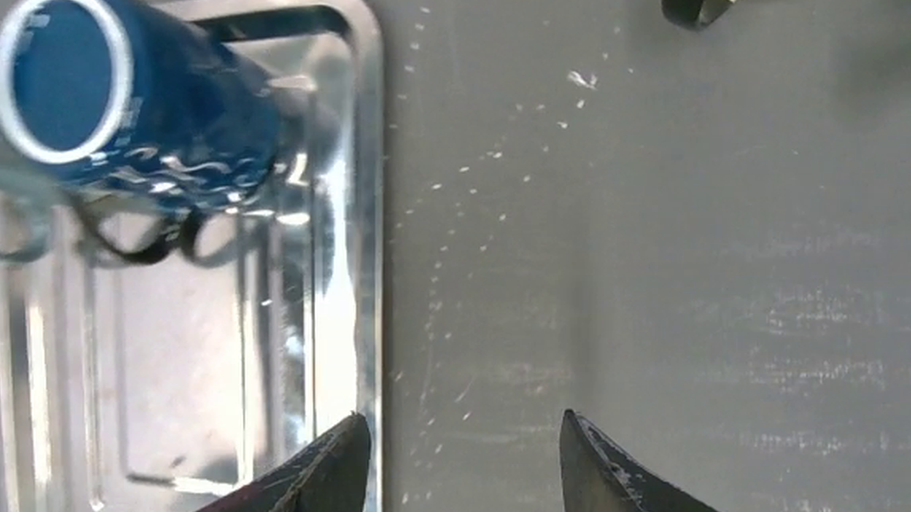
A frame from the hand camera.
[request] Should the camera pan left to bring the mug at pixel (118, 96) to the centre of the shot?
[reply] yes
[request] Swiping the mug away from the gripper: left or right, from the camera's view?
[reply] left
